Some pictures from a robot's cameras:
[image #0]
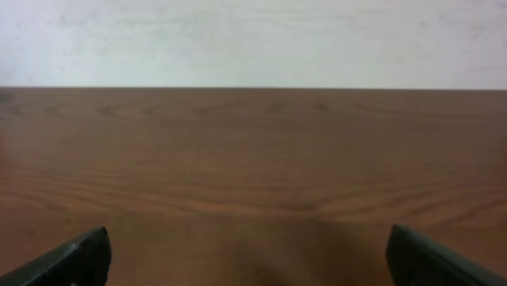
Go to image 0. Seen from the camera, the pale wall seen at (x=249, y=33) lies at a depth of 54.7 centimetres.
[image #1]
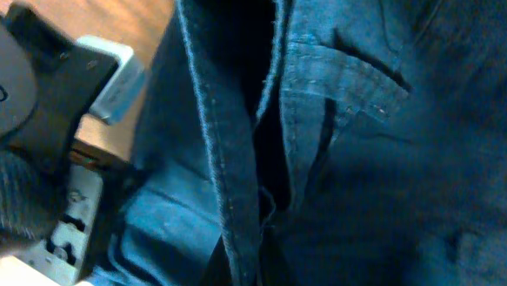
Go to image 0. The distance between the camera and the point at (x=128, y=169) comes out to 40.6 centimetres.
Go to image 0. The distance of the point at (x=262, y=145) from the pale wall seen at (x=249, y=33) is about 23.8 centimetres.
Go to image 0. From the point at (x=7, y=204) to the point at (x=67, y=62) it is 36.4 centimetres.
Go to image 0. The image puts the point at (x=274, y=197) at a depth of 36.1 centimetres.
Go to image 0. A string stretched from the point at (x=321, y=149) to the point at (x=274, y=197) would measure 12.4 centimetres.
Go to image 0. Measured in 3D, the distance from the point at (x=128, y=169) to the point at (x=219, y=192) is 14.6 centimetres.
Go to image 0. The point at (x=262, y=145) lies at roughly 44.8 centimetres from the camera.
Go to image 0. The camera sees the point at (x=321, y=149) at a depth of 43.9 centimetres.
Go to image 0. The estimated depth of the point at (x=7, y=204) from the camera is 35.2 centimetres.
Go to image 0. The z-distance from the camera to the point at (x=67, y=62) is 60.0 centimetres.
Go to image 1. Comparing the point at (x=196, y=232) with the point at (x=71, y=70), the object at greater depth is the point at (x=196, y=232).
